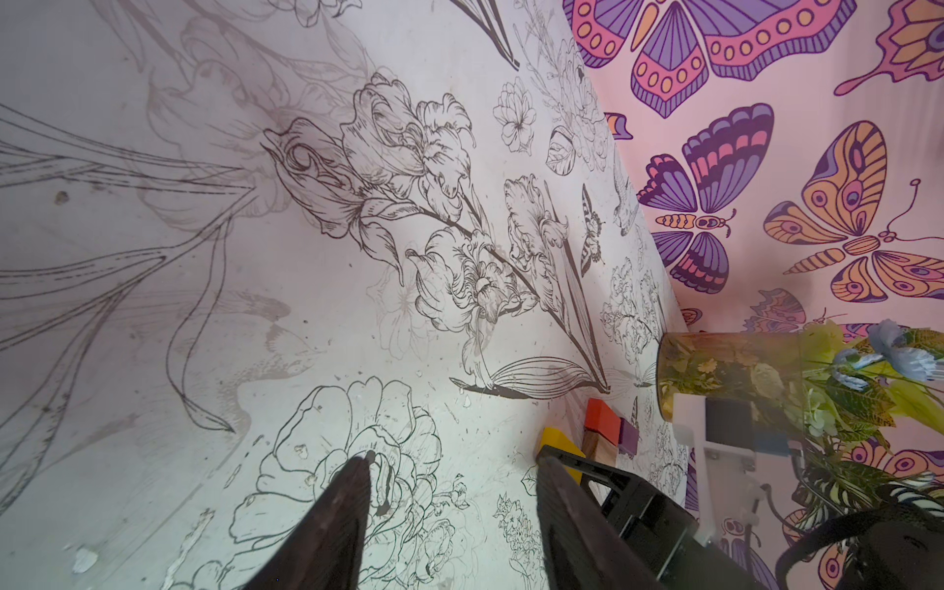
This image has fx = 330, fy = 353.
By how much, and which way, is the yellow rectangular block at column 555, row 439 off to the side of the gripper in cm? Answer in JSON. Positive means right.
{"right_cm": 8.7}

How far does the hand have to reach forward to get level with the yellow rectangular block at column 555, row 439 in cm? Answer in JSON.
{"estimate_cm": 14.1}

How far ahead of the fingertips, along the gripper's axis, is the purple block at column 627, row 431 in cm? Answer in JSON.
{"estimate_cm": 22.1}

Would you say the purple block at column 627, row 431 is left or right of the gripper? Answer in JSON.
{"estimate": "right"}

